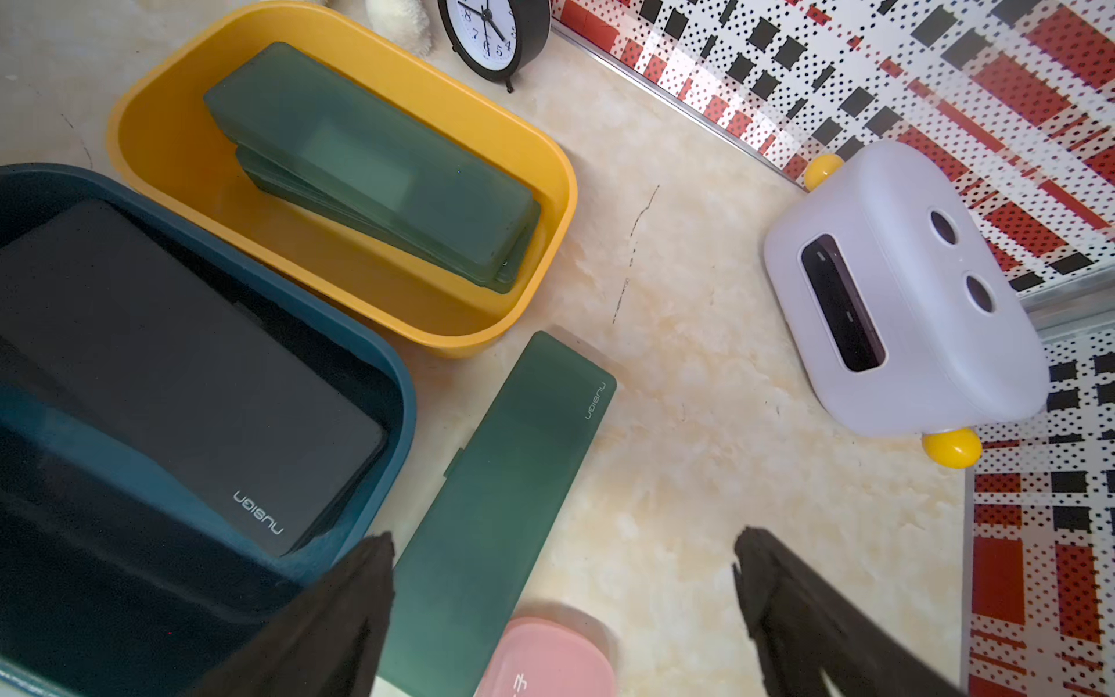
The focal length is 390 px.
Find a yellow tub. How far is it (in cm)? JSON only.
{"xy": [157, 152], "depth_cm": 23.1}
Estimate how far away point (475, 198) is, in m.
0.260
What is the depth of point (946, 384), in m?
0.250
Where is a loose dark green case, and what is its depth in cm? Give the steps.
Position in the image: (499, 500)
Edge pixels: (438, 495), (543, 545)
Apparent size = √((543 - 438)² + (545 - 495)²) = 116 px
Actual size ≈ 6.9 cm
Distance = focal length · actual size / apparent size = 390 · 6.9 / 116 = 23.2 cm
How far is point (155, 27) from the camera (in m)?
0.306
